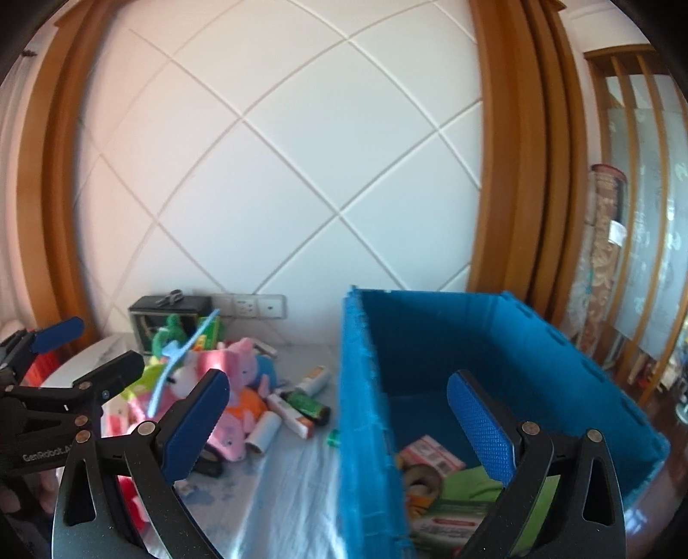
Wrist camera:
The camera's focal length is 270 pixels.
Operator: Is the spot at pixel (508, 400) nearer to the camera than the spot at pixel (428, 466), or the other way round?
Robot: spot at pixel (428, 466)
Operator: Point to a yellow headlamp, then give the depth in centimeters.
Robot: not found
